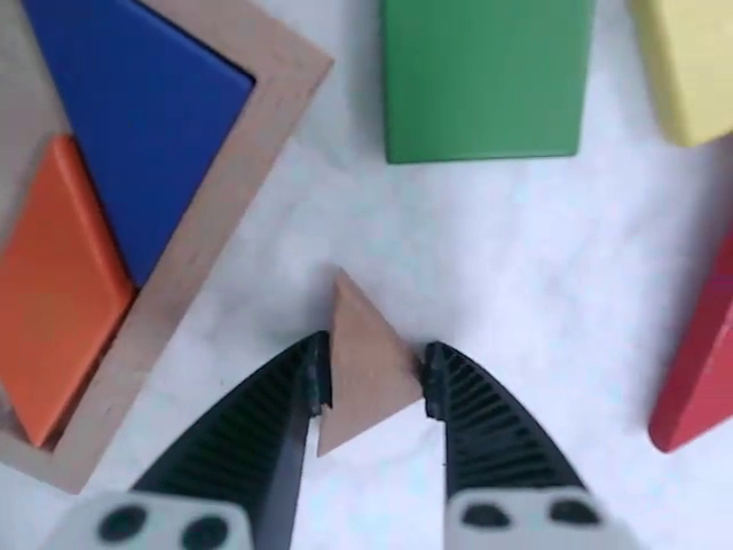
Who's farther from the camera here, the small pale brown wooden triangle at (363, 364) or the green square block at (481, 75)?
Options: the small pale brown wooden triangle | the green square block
the small pale brown wooden triangle

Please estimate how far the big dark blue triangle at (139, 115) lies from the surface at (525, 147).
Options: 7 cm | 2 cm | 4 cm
7 cm

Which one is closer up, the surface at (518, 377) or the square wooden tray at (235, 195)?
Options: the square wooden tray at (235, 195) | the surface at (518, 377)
the square wooden tray at (235, 195)

